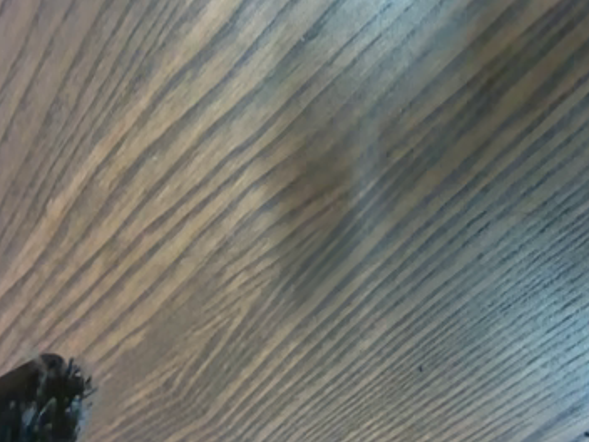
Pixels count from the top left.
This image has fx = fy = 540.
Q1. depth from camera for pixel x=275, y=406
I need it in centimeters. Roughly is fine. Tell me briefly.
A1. Relative to the camera, pixel x=275, y=406 sits at a depth of 21 cm.

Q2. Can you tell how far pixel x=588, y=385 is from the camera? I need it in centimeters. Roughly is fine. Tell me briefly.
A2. From where the picture was taken, pixel x=588, y=385 is about 16 cm away.

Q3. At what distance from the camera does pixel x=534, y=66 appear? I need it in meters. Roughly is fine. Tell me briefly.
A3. Pixel x=534, y=66 lies at roughly 0.13 m from the camera.

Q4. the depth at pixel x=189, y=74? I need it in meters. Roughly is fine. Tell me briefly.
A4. The camera is separated from pixel x=189, y=74 by 0.16 m.

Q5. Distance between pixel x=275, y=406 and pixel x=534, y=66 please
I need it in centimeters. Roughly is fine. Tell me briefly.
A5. From pixel x=275, y=406 to pixel x=534, y=66 it is 15 cm.

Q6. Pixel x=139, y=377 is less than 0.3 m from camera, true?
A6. Yes

